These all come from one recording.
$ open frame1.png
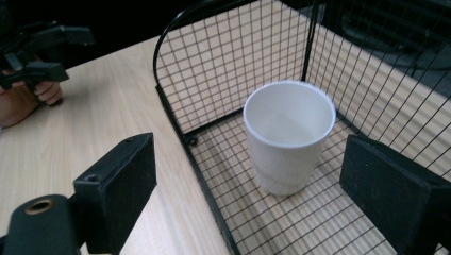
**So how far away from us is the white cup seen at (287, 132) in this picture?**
9.8 inches

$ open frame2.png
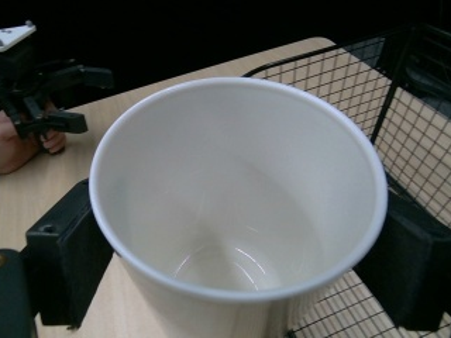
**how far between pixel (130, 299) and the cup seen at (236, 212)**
8.5 inches

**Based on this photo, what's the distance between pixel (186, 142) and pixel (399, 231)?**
2.4 inches

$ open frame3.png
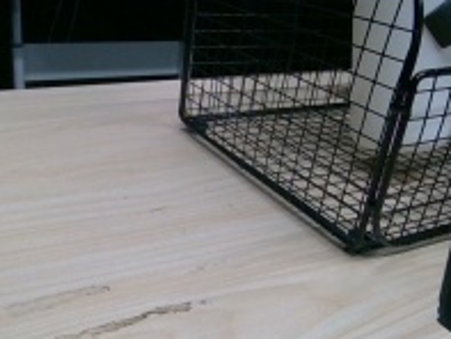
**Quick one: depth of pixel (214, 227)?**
11.1 inches

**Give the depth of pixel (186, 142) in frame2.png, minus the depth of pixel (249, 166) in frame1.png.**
-7.3 inches

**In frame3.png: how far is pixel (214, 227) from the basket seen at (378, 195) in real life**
3.4 inches

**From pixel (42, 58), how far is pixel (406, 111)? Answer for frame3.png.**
72.7 inches

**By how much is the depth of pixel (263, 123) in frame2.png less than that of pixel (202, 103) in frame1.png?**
10.4 inches

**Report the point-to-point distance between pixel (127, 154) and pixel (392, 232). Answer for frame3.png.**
7.2 inches

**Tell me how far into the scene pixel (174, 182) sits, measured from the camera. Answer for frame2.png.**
4.0 inches

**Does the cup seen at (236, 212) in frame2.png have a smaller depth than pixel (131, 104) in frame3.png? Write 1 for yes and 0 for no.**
1

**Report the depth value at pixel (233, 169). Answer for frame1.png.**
11.1 inches

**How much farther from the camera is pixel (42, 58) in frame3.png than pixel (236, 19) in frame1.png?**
52.7 inches

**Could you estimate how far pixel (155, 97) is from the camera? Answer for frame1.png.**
15.2 inches

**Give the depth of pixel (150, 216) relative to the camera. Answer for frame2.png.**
3.9 inches

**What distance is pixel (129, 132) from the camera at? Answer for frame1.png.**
13.6 inches

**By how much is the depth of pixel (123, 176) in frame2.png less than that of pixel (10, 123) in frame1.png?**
11.7 inches

